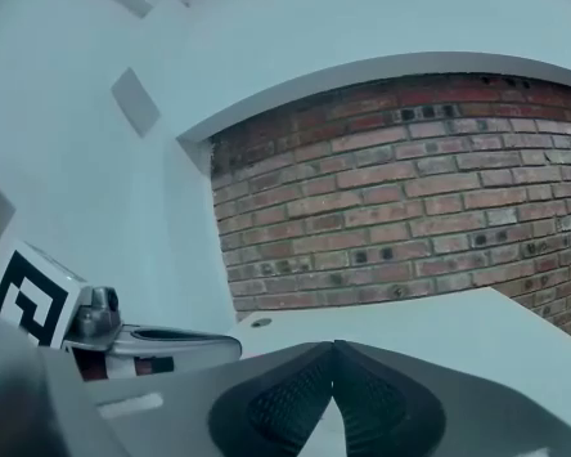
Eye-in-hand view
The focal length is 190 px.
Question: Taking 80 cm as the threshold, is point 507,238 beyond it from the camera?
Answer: No.

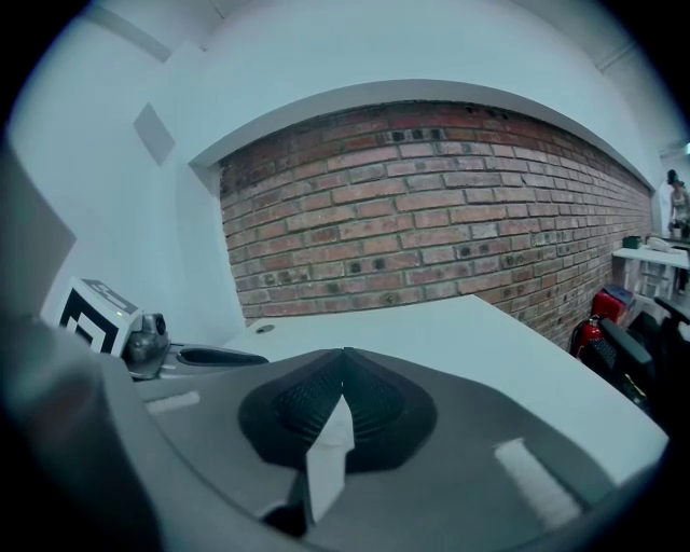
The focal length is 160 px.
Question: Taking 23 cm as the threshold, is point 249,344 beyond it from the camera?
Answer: Yes.

